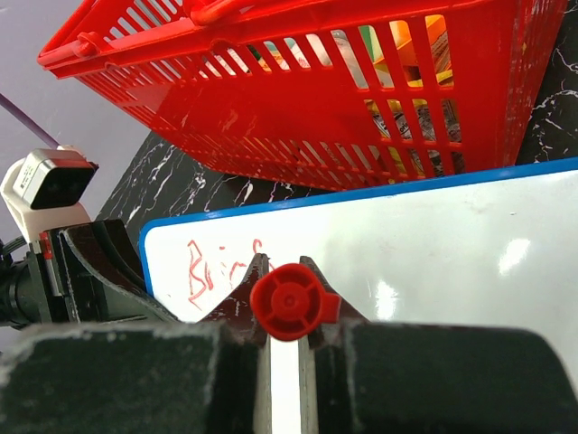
Which one is more in the foreground, pixel (509, 353) or pixel (100, 43)? pixel (509, 353)
Tell me how far into the scene pixel (326, 25) sits, measured from the camera. 6.0 inches
Tell me how far into the scene pixel (222, 204) sits, measured from the camera. 19.0 inches
If I drew a straight line from pixel (141, 248) to pixel (100, 43), how long would it be? 6.3 inches
Compared to pixel (466, 194), how much farther from the lens is pixel (134, 63)? 3.7 inches
How much distance separates the camera from pixel (141, 248)? 10.6 inches
